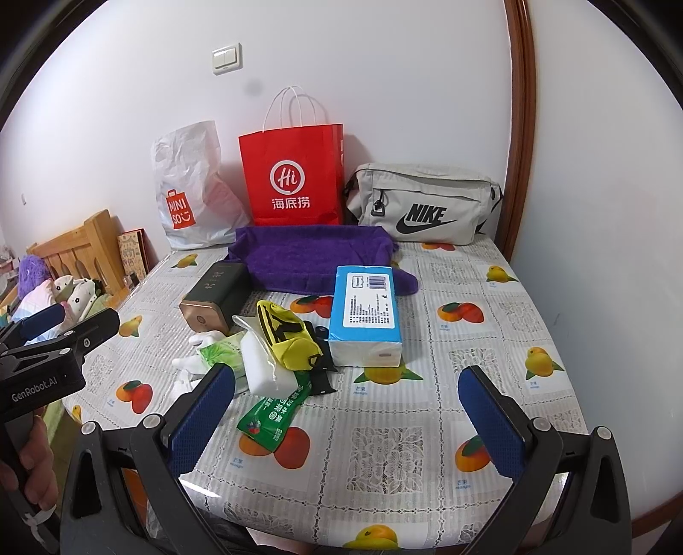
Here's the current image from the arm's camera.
The image puts the green sachet at pixel [273, 416] at a depth of twenty-eight centimetres.
Looking at the yellow pouch at pixel [286, 337] and the surface at [284, 279], the camera sits closer to the yellow pouch at pixel [286, 337].
Compared with the blue tissue pack at pixel [367, 315], the surface at [238, 129] is farther from the lens by twenty-six centimetres.
Straight-line distance, the yellow pouch at pixel [286, 337] to the green sachet at pixel [273, 416]: ten centimetres.
From where the picture was taken, the surface at [539, 416] is about twenty-four centimetres away.
Of the surface at [422, 451] and the surface at [312, 278], the one with the larger depth is the surface at [312, 278].
